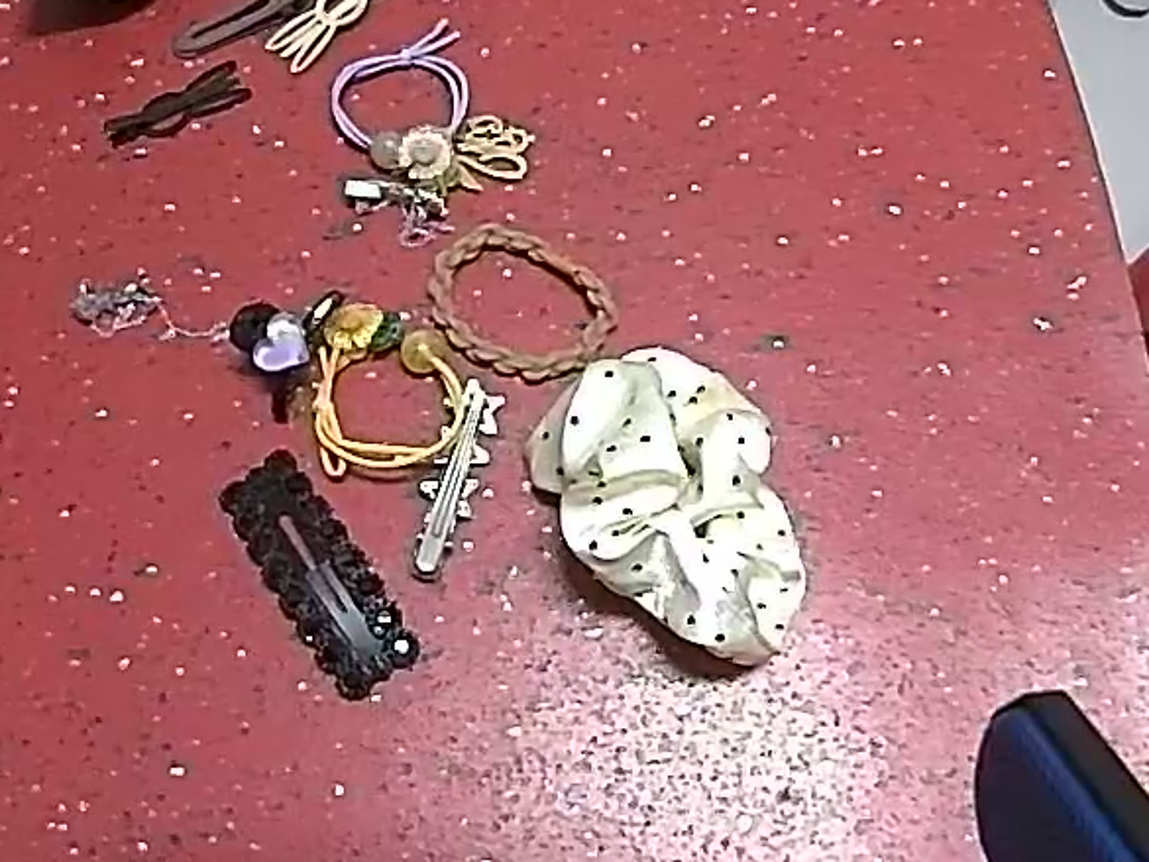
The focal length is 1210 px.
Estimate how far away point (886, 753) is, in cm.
32.4
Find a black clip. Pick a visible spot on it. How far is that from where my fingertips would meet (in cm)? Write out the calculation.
Where the fingertips would meet: pixel (472, 700), depth ≈ 12.9 cm
Black clip: pixel (215, 91), depth ≈ 43.7 cm
Forward = object depth − fingertip depth = 43.7 − 12.9 = 30.8 cm
Right of the fingertips ≈ -9.3 cm
Down from the fingertips ≈ -13.9 cm
Total distance = √(forward² + right² + down²) = √(30.8² + (-9.3)² + (-13.9)²) = 35.0 cm
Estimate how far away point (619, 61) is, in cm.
42.6
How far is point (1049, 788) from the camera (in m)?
0.092
